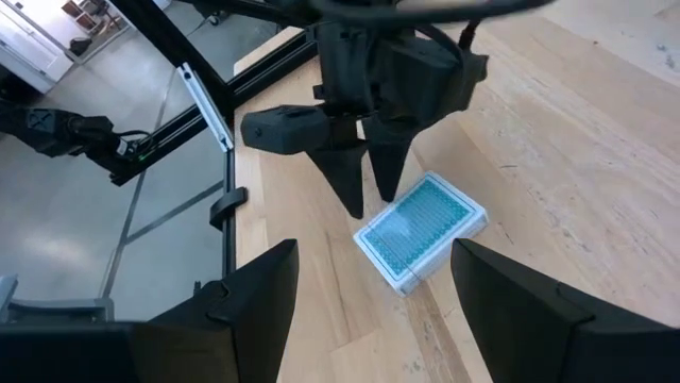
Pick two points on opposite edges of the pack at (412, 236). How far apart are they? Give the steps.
True size ≈ 9.1 cm
Edge pixels: (376, 268), (463, 193)
Apparent size = √((463 − 376)² + (268 − 193)²) = 115 px
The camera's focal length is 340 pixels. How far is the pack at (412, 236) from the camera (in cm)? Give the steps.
Depth = focal length × true size / apparent size = 340 × 9.1 / 115 = 26.9 cm
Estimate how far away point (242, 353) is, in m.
0.06
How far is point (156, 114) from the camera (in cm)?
308.0
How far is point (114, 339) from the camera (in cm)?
3.4
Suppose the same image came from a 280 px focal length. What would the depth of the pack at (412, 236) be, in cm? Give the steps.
Depth = focal length × true size / apparent size = 280 × 9.1 / 115 = 22.2 cm
